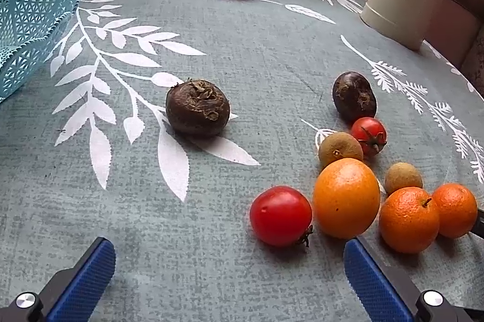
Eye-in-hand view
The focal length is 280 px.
the tomato seen at <280, 215> measured width: 2.9 cm.
sensor-to-light blue basket distance: 20.8 cm.
the tomato seen at <280, 215> distance to camera: 12.3 cm.
the dark brown fruit seen at <354, 100>/the orange seen at <346, 188> closer to camera: The orange.
